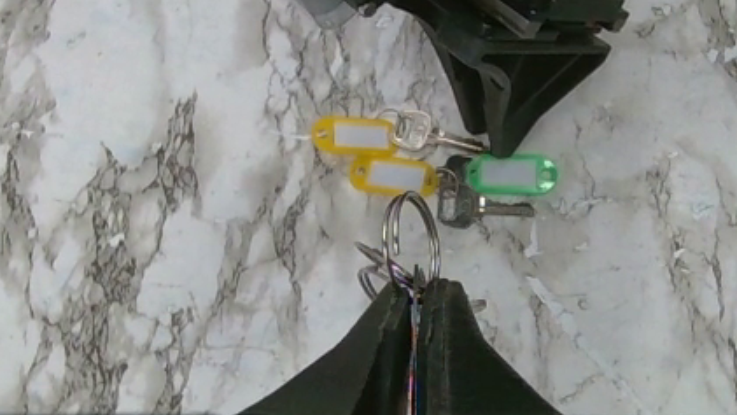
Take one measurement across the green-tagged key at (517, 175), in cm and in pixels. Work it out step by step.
True size ~ 4.9 cm
Opposite edges: (466, 175), (557, 175)
Size in the image = 557 - 466 = 91 px
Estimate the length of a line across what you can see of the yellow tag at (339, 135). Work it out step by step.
True size ~ 4.2 cm
Opposite edges: (312, 133), (390, 139)
Size in the image = sqrt((390 - 312)**2 + (139 - 133)**2) = 78 px
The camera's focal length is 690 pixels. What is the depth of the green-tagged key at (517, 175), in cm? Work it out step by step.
Distance from the camera = focal length * true size / size in the image = 690 * 4.9 / 91 = 37.2 cm
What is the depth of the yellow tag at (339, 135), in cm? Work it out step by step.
Distance from the camera = focal length * true size / size in the image = 690 * 4.2 / 78 = 37.2 cm
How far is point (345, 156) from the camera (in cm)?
37.7
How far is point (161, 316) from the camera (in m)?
0.35
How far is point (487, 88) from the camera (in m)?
0.31
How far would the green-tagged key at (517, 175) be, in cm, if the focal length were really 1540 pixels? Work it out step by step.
Distance from the camera = focal length * true size / size in the image = 1540 * 4.9 / 91 = 82.9 cm
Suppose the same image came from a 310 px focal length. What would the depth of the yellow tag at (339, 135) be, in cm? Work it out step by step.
Distance from the camera = focal length * true size / size in the image = 310 * 4.2 / 78 = 16.7 cm
